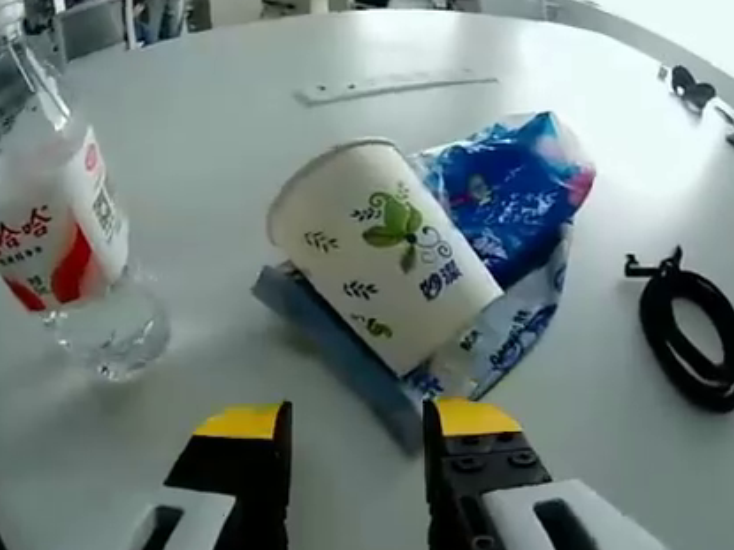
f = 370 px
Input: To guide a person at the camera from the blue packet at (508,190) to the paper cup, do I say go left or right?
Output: left
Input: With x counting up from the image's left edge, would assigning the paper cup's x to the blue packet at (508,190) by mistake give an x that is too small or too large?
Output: too small
